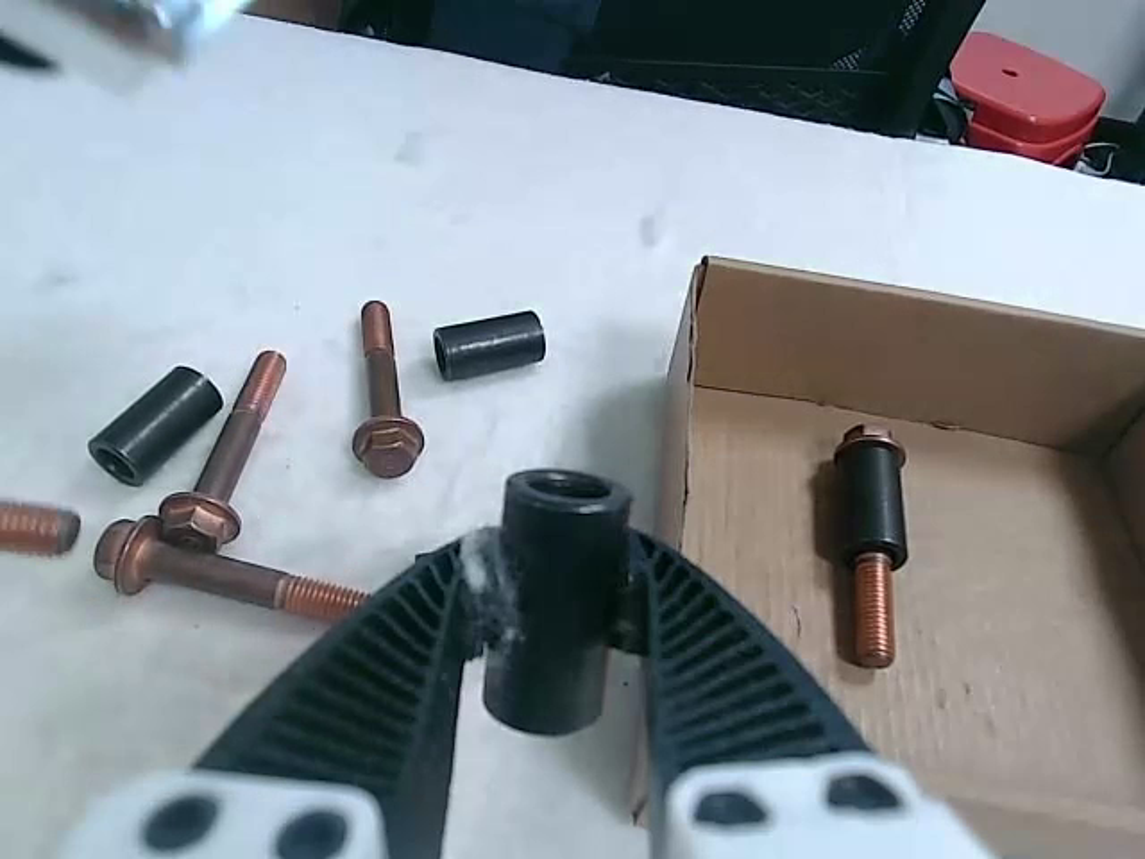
The vector from the black sleeve at [487, 346] to the open cardboard box at [895, 330] has a length of 0.130 metres.
The true length of the black sleeve, not its pixel size, is 0.037 metres.
From the look of it, the copper bolt is 0.255 metres from the camera.
The black sleeve is approximately 0.018 metres in width.
